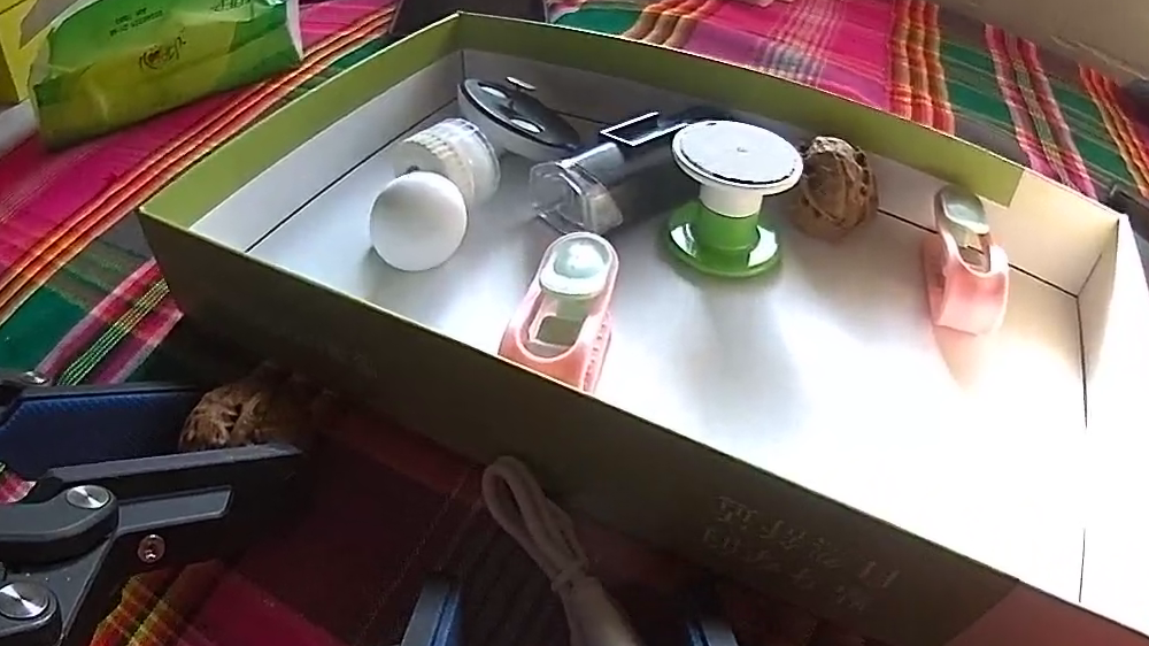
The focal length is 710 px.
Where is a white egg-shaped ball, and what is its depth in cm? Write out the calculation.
Location: (422, 217)
Edges: (369, 221), (467, 221)
Size in pixels = 467 - 369 = 98 px
Physical size ~ 2.5 cm
Depth = focal length * physical size / size in pixels = 710 * 2.5 / 98 = 18.1 cm
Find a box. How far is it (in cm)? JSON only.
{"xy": [970, 504], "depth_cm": 14.0}
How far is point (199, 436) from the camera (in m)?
0.126
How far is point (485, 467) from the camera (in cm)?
14.5
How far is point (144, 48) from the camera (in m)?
0.244
